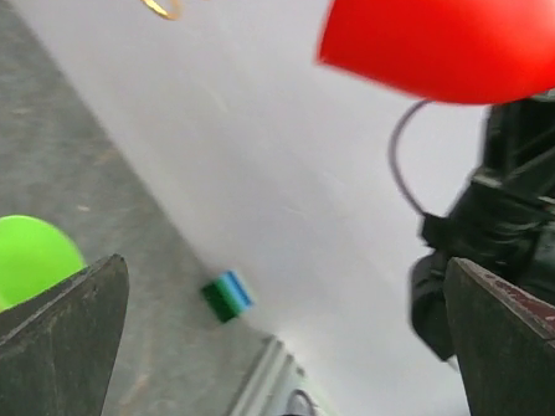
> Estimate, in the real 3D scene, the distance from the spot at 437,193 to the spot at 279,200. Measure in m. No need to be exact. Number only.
0.24
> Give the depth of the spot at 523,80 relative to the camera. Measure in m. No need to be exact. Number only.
0.21
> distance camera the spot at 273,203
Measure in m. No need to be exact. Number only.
0.84
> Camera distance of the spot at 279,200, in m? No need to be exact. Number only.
0.83
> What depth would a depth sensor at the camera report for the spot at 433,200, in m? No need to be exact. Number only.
0.77
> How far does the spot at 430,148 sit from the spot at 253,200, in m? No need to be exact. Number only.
0.28
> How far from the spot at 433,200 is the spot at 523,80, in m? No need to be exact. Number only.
0.57
